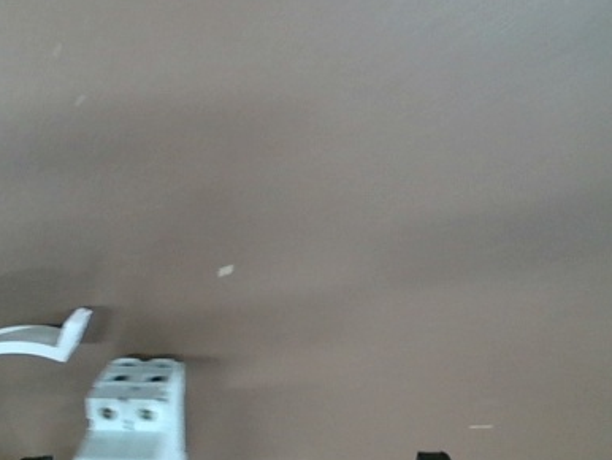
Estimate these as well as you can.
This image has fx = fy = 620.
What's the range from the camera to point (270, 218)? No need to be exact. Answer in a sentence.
It's roughly 29cm from the lens.
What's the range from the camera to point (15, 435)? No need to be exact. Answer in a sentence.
It's roughly 32cm from the lens.
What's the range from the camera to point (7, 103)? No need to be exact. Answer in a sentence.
It's roughly 27cm from the lens.
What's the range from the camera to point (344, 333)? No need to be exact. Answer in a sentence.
It's roughly 31cm from the lens.
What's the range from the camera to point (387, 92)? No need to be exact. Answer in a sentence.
It's roughly 28cm from the lens.
